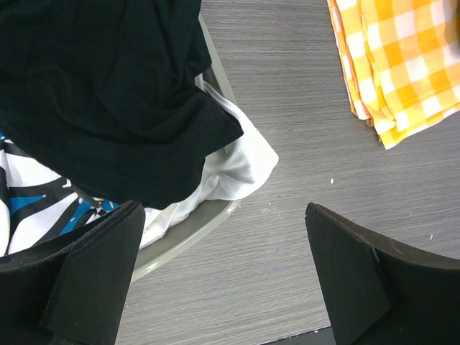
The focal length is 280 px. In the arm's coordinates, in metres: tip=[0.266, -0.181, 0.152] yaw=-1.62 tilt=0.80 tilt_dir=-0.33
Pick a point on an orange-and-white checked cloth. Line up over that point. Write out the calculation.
Orange-and-white checked cloth: at (398, 46)
Where the gripper would land: (201, 189)
Gap right in the image ≈ 0.236 m
Gap up in the image ≈ 0.143 m
Image right, in the arm's axes = (cos(yaw), sin(yaw)) = (cos(-1.62), sin(-1.62)) = (-0.049, -0.999)
Image up, in the arm's axes = (-sin(yaw), cos(yaw)) = (0.999, -0.049)
Move = gap right * image right + gap up * image up = 0.236 * (-0.049, -0.999) + 0.143 * (0.999, -0.049) = (0.131, -0.243) m
Goal = tip + move = (0.266, -0.181) + (0.131, -0.243) = (0.397, -0.424) m
Length of the move = sqrt(0.131^2 + (-0.243)^2) = 0.276 m
Lined up to begin with (within 0.02 m)? 0.276 >= 0.02, so no
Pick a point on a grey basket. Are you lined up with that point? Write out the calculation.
Grey basket: at (210, 215)
Where the gripper would land: (201, 189)
Gap right in the image ≈ 0.011 m
Gap up in the image ≈ -0.024 m
Image right, in the arm's axes = (cos(yaw), sin(yaw)) = (cos(-1.62), sin(-1.62)) = (-0.049, -0.999)
Image up, in the arm's axes = (-sin(yaw), cos(yaw)) = (0.999, -0.049)
Move = gap right * image right + gap up * image up = 0.011 * (-0.049, -0.999) + (-0.024) * (0.999, -0.049) = (-0.025, -0.010) m
Goal = tip + move = (0.266, -0.181) + (-0.025, -0.010) = (0.241, -0.191) m
Length of the move = sqrt((-0.025)^2 + (-0.010)^2) = 0.027 m
Lined up (within 0.02 m)? 0.027 >= 0.02, so no
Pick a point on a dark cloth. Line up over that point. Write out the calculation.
Dark cloth: at (103, 103)
Where the gripper would land: (201, 189)
Gap right in the image ≈ -0.064 m
Gap up in the image ≈ 0.060 m
Image right, in the arm's axes = (cos(yaw), sin(yaw)) = (cos(-1.62), sin(-1.62)) = (-0.049, -0.999)
Image up, in the arm's axes = (-sin(yaw), cos(yaw)) = (0.999, -0.049)
Move = gap right * image right + gap up * image up = -0.064 * (-0.049, -0.999) + 0.060 * (0.999, -0.049) = (0.063, 0.061) m
Goal = tip + move = (0.266, -0.181) + (0.063, 0.061) = (0.329, -0.120) m
Length of the move = sqrt(0.063^2 + 0.061^2) = 0.088 m
Lined up to begin with (within 0.02 m)? 0.088 >= 0.02, so no
